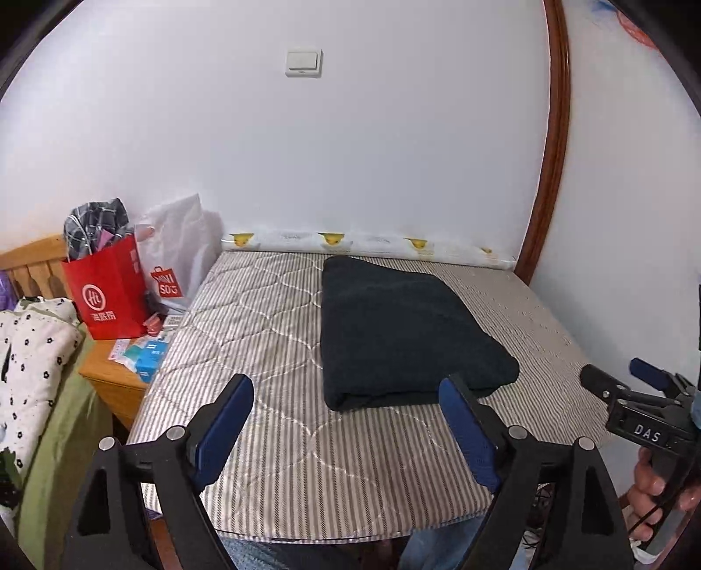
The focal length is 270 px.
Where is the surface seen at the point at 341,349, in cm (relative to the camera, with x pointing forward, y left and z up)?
(36.3, 0.8, -6.2)

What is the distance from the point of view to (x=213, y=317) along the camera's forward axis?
1.473 ft

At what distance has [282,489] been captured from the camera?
0.229 metres

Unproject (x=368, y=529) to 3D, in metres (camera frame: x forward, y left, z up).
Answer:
(0.199, -0.022, -0.225)

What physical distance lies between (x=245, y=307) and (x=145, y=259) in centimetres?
35.8

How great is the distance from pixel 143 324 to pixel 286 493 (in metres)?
0.621

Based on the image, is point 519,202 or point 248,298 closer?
point 248,298

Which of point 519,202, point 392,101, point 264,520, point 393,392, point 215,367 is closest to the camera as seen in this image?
point 264,520

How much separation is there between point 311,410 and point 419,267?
0.518 meters

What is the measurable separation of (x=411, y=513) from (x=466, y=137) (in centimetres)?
84.9

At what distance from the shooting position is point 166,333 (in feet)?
1.934

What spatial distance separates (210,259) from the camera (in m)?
0.651

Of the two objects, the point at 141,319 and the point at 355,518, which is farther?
the point at 141,319

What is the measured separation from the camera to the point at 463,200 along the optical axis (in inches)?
28.24

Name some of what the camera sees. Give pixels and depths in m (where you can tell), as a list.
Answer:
- striped quilted table cover [272, 333]: 0.434 m
- rolled duck-print sheet [364, 244]: 0.729 m
- wooden stand [114, 377]
- red paper bag [110, 290]
- white plastic bag [180, 259]: 0.580 m
- spotted cloth [31, 351]

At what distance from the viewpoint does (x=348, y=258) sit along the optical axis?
60.3cm

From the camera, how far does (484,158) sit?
64.8 cm

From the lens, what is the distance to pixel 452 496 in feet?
0.748
